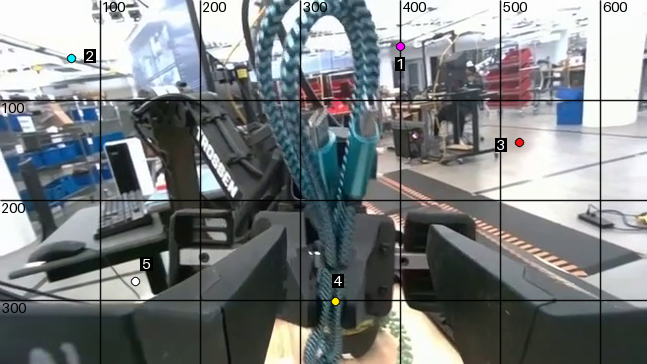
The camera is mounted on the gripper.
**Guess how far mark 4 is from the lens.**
0.12 m

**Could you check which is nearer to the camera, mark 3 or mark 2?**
mark 2

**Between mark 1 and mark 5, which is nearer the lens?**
mark 5

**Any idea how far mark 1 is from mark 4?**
5.79 m

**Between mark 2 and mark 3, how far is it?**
6.53 m

